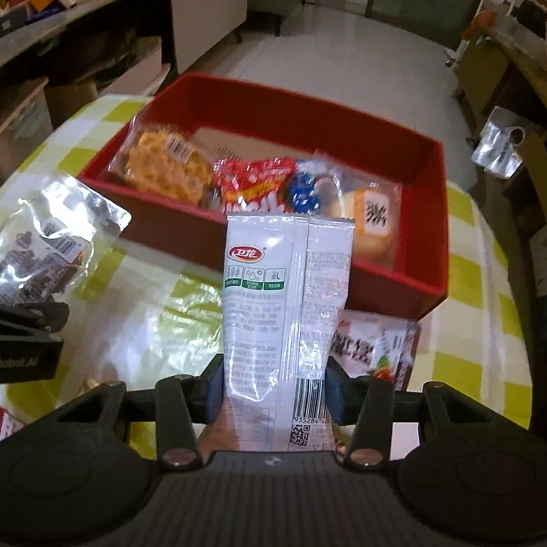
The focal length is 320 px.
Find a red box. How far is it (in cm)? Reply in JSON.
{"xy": [287, 119], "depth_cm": 30.3}
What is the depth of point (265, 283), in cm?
13.8
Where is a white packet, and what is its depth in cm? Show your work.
Pixel: (287, 266)
Edge pixels: (223, 330), (330, 340)
Span in pixels = √((330 − 223)² + (340 − 330)²) = 107 px
Actual span ≈ 4.6 cm
Depth = focal length × actual span / span in pixels = 320 × 4.6 / 107 = 13.8 cm
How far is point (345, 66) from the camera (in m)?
1.00
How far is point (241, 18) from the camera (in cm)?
89.3
